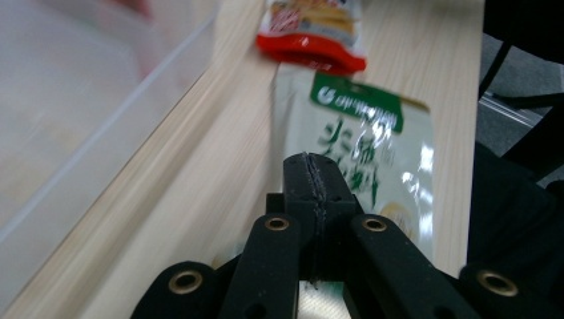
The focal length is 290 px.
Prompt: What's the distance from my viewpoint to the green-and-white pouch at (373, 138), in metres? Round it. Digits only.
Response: 0.20

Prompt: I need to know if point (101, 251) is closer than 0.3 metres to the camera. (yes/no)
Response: Yes.

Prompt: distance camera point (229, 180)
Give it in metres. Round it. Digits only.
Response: 0.18

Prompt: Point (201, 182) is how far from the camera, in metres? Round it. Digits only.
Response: 0.18

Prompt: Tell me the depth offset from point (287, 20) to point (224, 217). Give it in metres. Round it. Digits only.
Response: -0.07

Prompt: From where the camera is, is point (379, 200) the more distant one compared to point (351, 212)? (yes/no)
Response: Yes.

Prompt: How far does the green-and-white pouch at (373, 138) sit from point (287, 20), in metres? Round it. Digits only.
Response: 0.12

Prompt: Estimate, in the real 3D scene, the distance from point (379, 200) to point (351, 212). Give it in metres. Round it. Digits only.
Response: 0.12

